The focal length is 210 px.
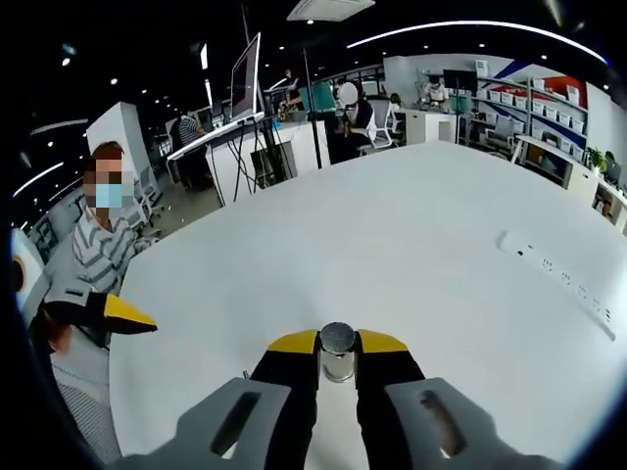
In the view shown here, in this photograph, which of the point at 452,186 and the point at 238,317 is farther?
the point at 452,186

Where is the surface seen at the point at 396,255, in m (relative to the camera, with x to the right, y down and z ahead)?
(0.084, 0.019, 0.240)

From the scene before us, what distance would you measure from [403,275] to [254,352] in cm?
17.0

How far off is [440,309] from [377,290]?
0.068 m

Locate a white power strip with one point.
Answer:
[558, 270]

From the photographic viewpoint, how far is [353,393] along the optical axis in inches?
4.94

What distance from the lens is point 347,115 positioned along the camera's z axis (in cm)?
201.5

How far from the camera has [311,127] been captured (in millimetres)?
1753

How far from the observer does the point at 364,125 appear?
205.9 cm

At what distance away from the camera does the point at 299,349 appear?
8.8 cm

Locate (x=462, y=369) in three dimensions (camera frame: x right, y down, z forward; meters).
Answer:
(0.112, 0.107, 0.118)

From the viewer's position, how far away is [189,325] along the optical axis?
187 millimetres

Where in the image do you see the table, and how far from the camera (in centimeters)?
(244,126), 42.1 centimeters

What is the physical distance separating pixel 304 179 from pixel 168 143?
4996mm

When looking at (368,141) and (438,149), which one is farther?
(368,141)

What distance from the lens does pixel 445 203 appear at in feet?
1.054

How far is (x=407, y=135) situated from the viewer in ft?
9.729

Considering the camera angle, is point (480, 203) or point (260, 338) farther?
point (480, 203)

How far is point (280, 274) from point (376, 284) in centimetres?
11.1
